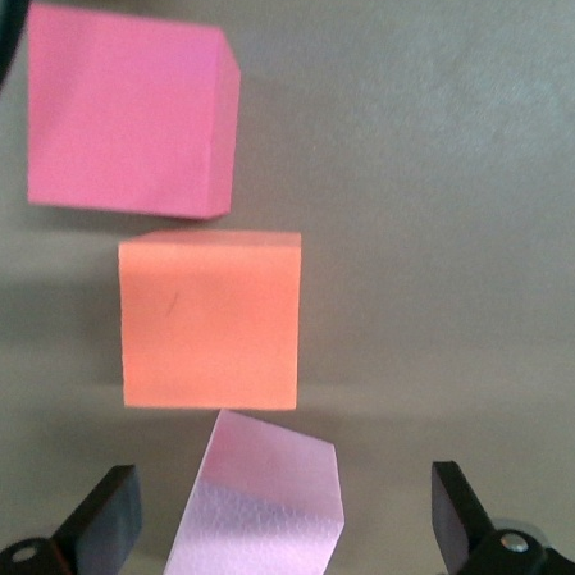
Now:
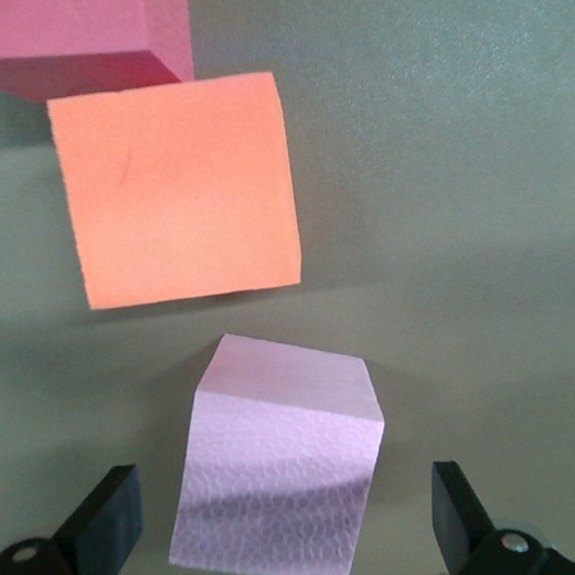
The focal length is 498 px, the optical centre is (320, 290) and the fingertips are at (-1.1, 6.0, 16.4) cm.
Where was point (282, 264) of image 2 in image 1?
[283, 393]
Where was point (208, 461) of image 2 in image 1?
[197, 534]
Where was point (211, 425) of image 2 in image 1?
[205, 507]
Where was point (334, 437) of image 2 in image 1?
[303, 529]
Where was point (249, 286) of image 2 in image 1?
[254, 406]
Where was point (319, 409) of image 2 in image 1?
[293, 506]
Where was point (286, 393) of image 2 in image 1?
[268, 486]
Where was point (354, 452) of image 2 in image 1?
[316, 543]
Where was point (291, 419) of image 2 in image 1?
[270, 511]
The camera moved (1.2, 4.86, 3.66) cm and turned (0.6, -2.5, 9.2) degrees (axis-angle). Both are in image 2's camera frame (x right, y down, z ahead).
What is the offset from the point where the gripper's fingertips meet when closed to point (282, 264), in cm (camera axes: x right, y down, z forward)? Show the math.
In image 1: (283, 393)
Lens distortion: small
With the camera's turn undone = (283, 393) rotated by (-0.6, 2.5, -9.2) degrees = (322, 401)
Disparity in y = 401 - 264 = 137 px
Pixels from centre = 401 - 290 = 111 px
Depth = (focal length × move down - pixels from centre × move ahead) / disparity = (498 × 4.86 - 111 × 3.66) / 137 = (2420.28 - 406.26) / 137 = 2014.02 / 137 = 14.7 cm
Right of the camera = (x - centre x) × depth / focal length = (282 - 320) × 14.7 / 498 = -1.1 cm
Down from the camera = (y - centre y) × depth / focal length = (264 - 290) × 14.7 / 498 = -0.8 cm
From the fingertips = (right, down, depth) - fingertips = (-1.1, -0.8, 14.7) - (-1.1, 6.0, 16.4) = (0.0, -6.8, -1.7) cm
Would closing now pinch that exact spot? no
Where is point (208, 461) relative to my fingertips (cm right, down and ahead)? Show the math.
In image 1: (197, 534)
Lens distortion: small
With the camera's turn undone = (197, 534) rotated by (-0.6, 2.5, -9.2) degrees = (260, 553)
Disparity in y = 553 - 461 = 92 px
Pixels from centre = 553 - 290 = 263 px
Depth = (focal length × move down - pixels from centre × move ahead) / disparity = (498 × 4.86 - 263 × 3.66) / 92 = (2420.28 - 962.58) / 92 = 1457.7 / 92 = 15.8 cm
Right of the camera = (x - centre x) × depth / focal length = (208 - 320) × 15.8 / 498 = -3.6 cm
Down from the camera = (y - centre y) × depth / focal length = (461 - 290) × 15.8 / 498 = 5.4 cm
From the fingertips = (right, down, depth) - fingertips = (-3.6, 5.4, 15.8) - (-1.1, 6.0, 16.4) = (-2.5, -0.6, -0.6) cm
Would closing now pinch that exact spot? maybe
